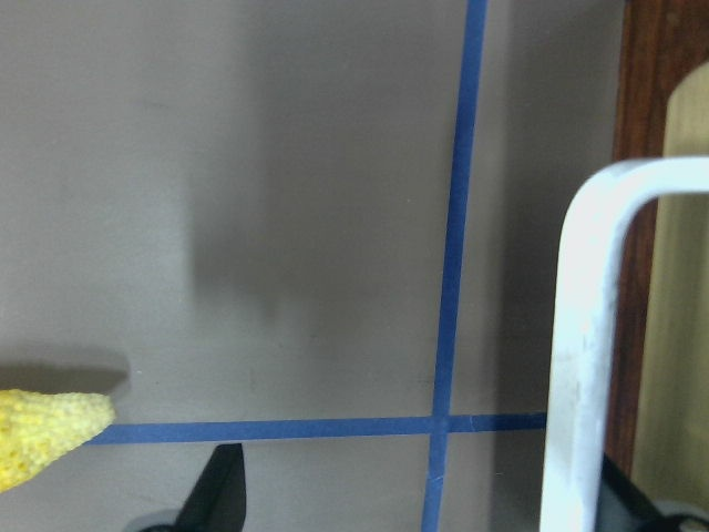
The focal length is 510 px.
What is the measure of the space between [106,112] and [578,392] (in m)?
0.219

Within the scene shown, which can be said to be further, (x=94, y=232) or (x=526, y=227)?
(x=526, y=227)

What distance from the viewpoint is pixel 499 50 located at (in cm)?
25.3

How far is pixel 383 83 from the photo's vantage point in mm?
245

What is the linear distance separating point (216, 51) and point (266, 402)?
0.170 metres

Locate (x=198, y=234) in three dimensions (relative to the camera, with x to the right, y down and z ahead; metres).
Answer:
(-0.076, -0.014, 0.241)

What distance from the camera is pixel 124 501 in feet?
0.841

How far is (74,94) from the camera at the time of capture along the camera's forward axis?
8.75 inches

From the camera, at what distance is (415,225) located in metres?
0.260

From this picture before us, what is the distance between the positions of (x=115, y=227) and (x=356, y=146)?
118 mm

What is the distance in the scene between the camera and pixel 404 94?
0.248m

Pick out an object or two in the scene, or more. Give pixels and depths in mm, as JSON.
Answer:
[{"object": "metal handle", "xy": [582, 333], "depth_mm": 159}]

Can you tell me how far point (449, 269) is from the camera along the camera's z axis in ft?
0.876

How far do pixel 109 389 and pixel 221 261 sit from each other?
82 mm

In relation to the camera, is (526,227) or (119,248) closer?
(119,248)

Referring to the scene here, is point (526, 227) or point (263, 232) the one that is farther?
point (526, 227)

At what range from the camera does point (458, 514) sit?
0.293 meters

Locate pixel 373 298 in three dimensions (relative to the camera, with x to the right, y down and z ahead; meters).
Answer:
(0.007, 0.017, 0.262)
